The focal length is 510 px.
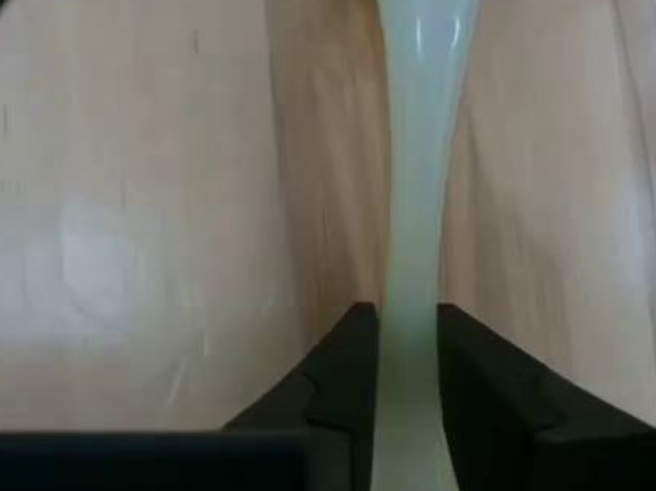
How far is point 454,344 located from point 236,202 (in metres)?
0.047

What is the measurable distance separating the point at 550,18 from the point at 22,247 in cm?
11.2

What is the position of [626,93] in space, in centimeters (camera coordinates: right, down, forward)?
(6.4, -3.2, 10.4)

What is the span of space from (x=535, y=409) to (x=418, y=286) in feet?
0.130

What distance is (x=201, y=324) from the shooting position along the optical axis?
0.314 feet

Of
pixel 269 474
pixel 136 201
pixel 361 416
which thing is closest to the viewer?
pixel 269 474

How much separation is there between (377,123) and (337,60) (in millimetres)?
15

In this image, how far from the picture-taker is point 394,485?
9.7 centimetres

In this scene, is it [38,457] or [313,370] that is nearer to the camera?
[38,457]

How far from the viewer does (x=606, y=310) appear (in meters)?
0.095

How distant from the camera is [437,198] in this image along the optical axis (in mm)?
99

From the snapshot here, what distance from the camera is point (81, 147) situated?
95mm

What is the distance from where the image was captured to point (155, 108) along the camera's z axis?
9.7 centimetres

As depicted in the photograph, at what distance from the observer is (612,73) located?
10.3cm

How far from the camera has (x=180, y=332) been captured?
0.313ft

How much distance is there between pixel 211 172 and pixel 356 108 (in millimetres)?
31

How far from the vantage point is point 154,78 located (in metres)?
0.098

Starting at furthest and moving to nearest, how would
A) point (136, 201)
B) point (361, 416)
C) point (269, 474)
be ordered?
1. point (136, 201)
2. point (361, 416)
3. point (269, 474)

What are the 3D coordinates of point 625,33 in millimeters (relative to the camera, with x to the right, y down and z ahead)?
(64, -45, 105)

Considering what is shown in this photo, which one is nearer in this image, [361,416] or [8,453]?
[8,453]

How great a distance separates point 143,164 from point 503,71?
0.238 feet

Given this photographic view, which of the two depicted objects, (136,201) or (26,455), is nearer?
(26,455)

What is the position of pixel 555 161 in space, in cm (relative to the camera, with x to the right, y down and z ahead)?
(4.6, -1.7, 10.1)
